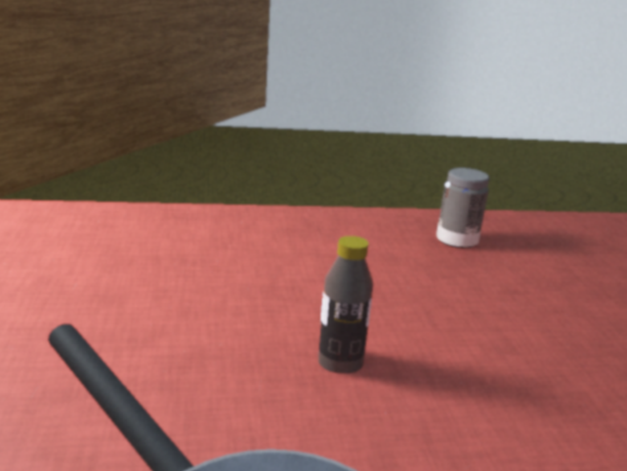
Q: Tell me how far into the scene pixel (445, 467) sits, measured from the camera.
A) 575 mm
B) 284 mm
C) 1165 mm
A: A)
Q: I want the one farther from the camera, pixel (311, 344) or the jar at (463, 208).
A) the jar at (463, 208)
B) pixel (311, 344)
A: A)
Q: Pixel (115, 386) is how far from the jar at (463, 208)?
A) 1439 mm
B) 137 mm
C) 300 mm
D) 657 mm
A: D)
Q: What is the distance between the camera and the bottle at (345, 308)?
A) 173 mm
B) 340 mm
C) 666 mm
D) 88 mm
A: C)
